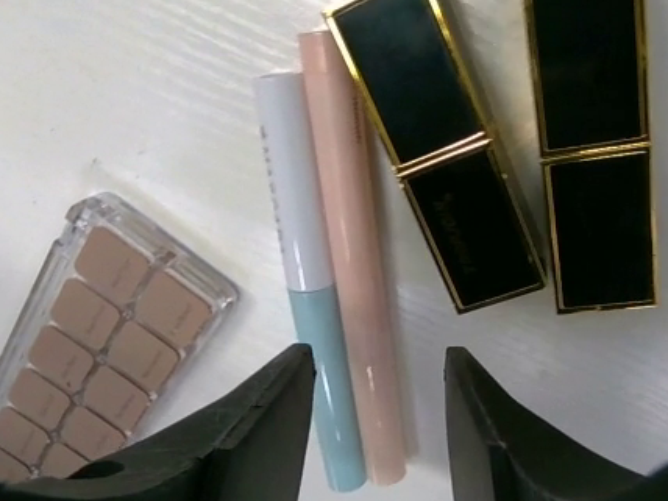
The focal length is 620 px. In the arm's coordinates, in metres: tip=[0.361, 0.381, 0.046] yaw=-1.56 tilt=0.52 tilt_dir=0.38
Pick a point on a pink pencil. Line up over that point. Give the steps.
Pink pencil: pixel (356, 253)
Spot straight below the gripper: (399, 313)
Gap right in the picture ≈ -0.011 m
Gap up in the picture ≈ 0.018 m
Picture right, in the arm's axes = (cos(yaw), sin(yaw)) = (cos(-1.56), sin(-1.56)) = (0.011, -1.000)
Picture up, in the arm's axes = (-sin(yaw), cos(yaw)) = (1.000, 0.011)
Move = gap right × picture right + gap up × picture up = -0.011 × (0.011, -1.000) + 0.018 × (1.000, 0.011) = (0.018, 0.011) m
Goal = tip + move = (0.361, 0.381) + (0.018, 0.011) = (0.379, 0.392) m
Distance to move = √(0.018² + 0.011²) = 0.021 m
Lined up before moving (within 0.02 m)? 0.021 ≥ 0.02, so no
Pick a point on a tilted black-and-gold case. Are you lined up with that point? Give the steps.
Tilted black-and-gold case: pixel (434, 138)
Spot straight below the gripper: (399, 313)
Gap right in the picture ≈ 0.012 m
Gap up in the picture ≈ 0.052 m
Picture right, in the arm's axes = (cos(yaw), sin(yaw)) = (cos(-1.56), sin(-1.56)) = (0.011, -1.000)
Picture up, in the arm's axes = (-sin(yaw), cos(yaw)) = (1.000, 0.011)
Move = gap right × picture right + gap up × picture up = 0.012 × (0.011, -1.000) + 0.052 × (1.000, 0.011) = (0.052, -0.011) m
Goal = tip + move = (0.361, 0.381) + (0.052, -0.011) = (0.413, 0.370) m
Distance to move = √(0.052² + (-0.011)²) = 0.053 m
Lined up (within 0.02 m)? 0.053 ≥ 0.02, so no
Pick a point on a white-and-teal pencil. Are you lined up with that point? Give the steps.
White-and-teal pencil: pixel (297, 206)
Spot straight below the gripper: (399, 313)
Gap right in the picture ≈ -0.027 m
Gap up in the picture ≈ 0.030 m
Picture right, in the arm's axes = (cos(yaw), sin(yaw)) = (cos(-1.56), sin(-1.56)) = (0.011, -1.000)
Picture up, in the arm's axes = (-sin(yaw), cos(yaw)) = (1.000, 0.011)
Move = gap right × picture right + gap up × picture up = -0.027 × (0.011, -1.000) + 0.030 × (1.000, 0.011) = (0.030, 0.027) m
Goal = tip + move = (0.361, 0.381) + (0.030, 0.027) = (0.391, 0.408) m
Distance to move = √(0.030² + 0.027²) = 0.040 m
Lined up (within 0.02 m)? 0.040 ≥ 0.02, so no
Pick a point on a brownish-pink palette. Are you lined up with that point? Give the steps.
Brownish-pink palette: pixel (97, 341)
Spot straight below the gripper: (399, 313)
Gap right in the picture ≈ -0.091 m
Gap up in the picture ≈ -0.013 m
Picture right, in the arm's axes = (cos(yaw), sin(yaw)) = (cos(-1.56), sin(-1.56)) = (0.011, -1.000)
Picture up, in the arm's axes = (-sin(yaw), cos(yaw)) = (1.000, 0.011)
Move = gap right × picture right + gap up × picture up = -0.091 × (0.011, -1.000) + (-0.013) × (1.000, 0.011) = (-0.014, 0.091) m
Goal = tip + move = (0.361, 0.381) + (-0.014, 0.091) = (0.347, 0.472) m
Distance to move = √((-0.014)² + 0.091²) = 0.092 m
Lined up (within 0.02 m)? 0.092 ≥ 0.02, so no
